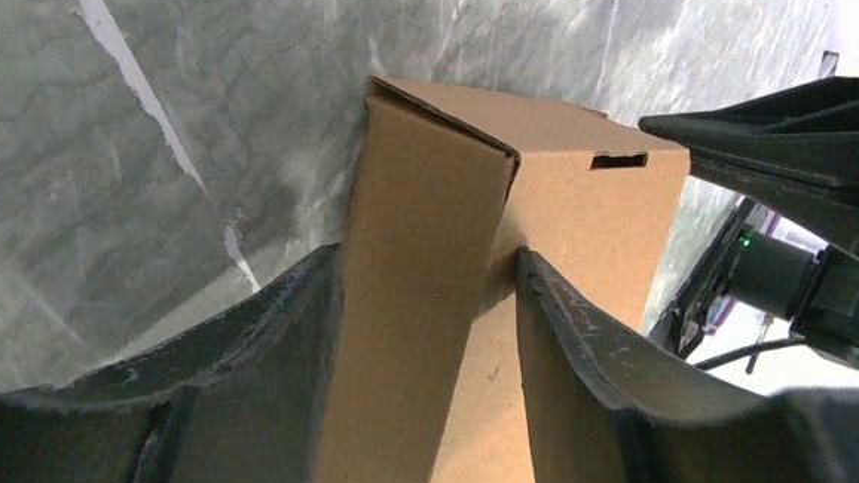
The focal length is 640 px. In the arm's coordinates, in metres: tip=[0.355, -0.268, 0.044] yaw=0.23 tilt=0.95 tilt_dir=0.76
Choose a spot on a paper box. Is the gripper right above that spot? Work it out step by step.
Paper box: at (434, 271)
Going straight down, the gripper lands at: (426, 260)
Gap right in the image ≈ 0.000 m
Gap up in the image ≈ -0.002 m
Image right, in the arm's axes = (cos(yaw), sin(yaw)) = (cos(0.23), sin(0.23)) = (0.974, 0.228)
Image up, in the arm's axes = (-sin(yaw), cos(yaw)) = (-0.228, 0.974)
Move = gap right × image right + gap up × image up = 0.000 × (0.974, 0.228) + (-0.002) × (-0.228, 0.974) = (0.000, -0.002) m
New position = tip + move = (0.355, -0.268) + (0.000, -0.002) = (0.355, -0.270) m
Length of the move = √(0.000² + (-0.002)²) = 0.002 m
Lined up (within 0.02 m)? 0.002 < 0.02, so yes
